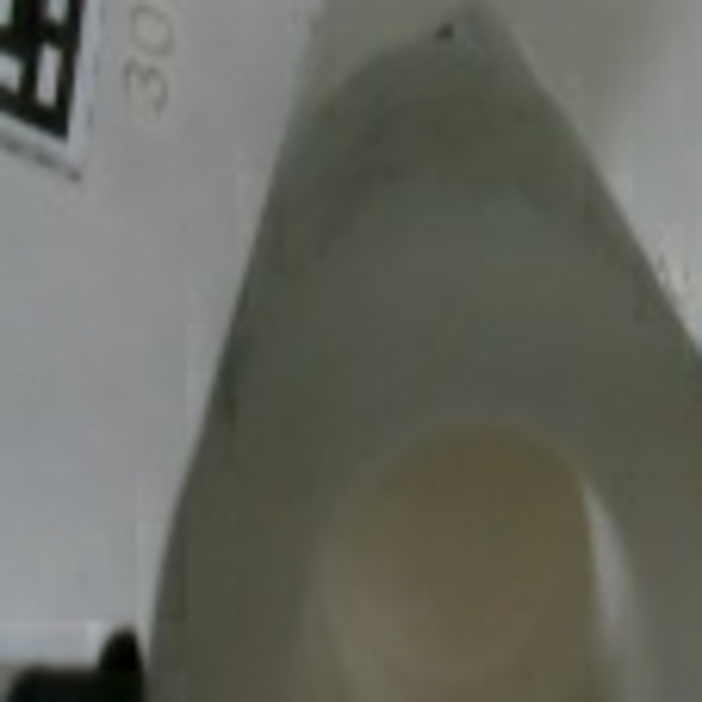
camera-to-surface at <549, 338> distance ... 0.062 m.
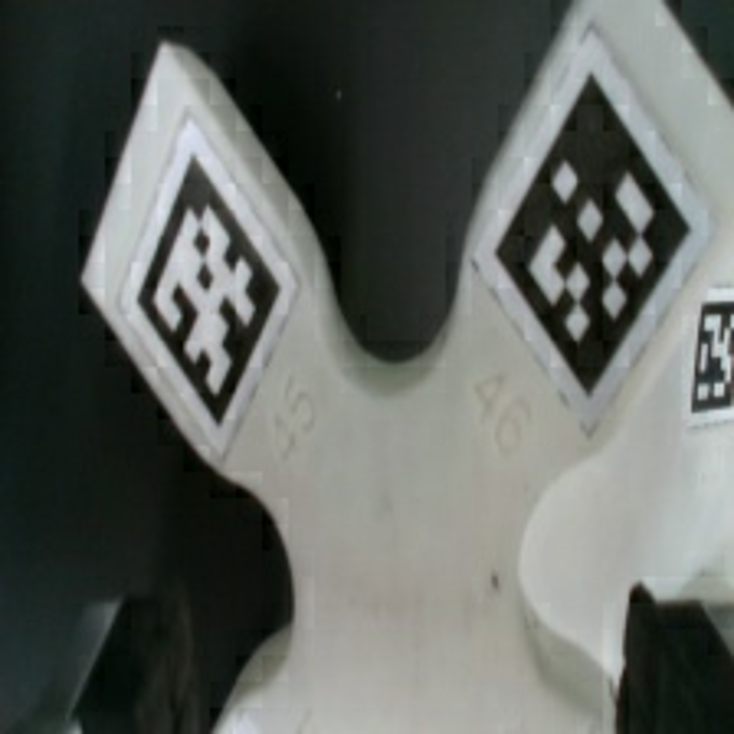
camera-to-surface at <21, 607> distance ... 0.105 m.
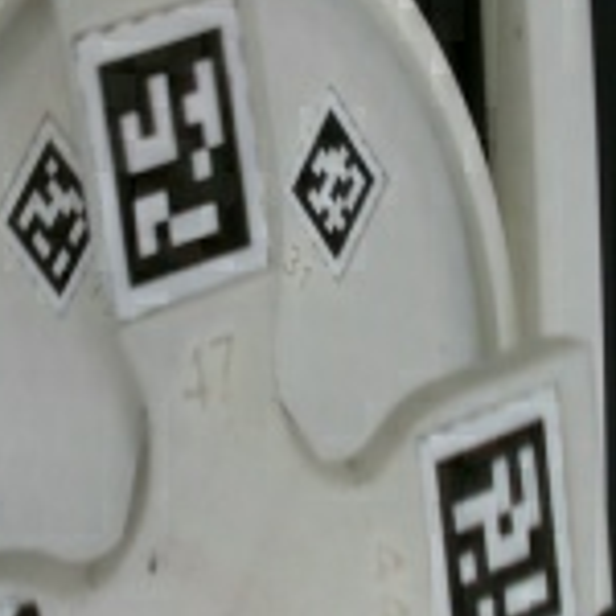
camera-to-surface at <112, 223> distance ... 0.100 m.
